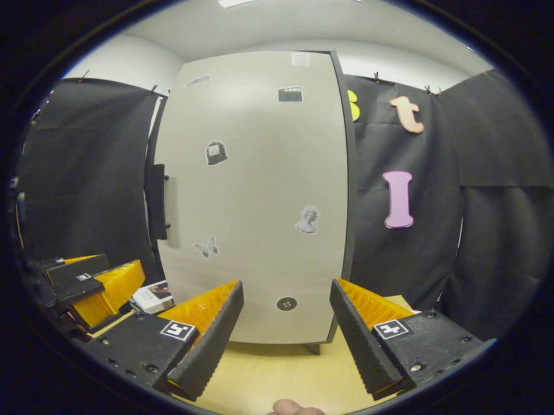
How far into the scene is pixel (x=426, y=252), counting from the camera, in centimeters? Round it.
It's 68 cm away.
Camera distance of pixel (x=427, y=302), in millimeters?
628 mm.
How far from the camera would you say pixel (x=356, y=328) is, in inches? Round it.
I'd say 3 in.
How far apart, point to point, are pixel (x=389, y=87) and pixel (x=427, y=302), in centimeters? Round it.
That's roughly 152 cm.
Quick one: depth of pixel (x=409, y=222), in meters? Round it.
I'd say 0.73 m.
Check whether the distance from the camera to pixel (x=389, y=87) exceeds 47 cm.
yes
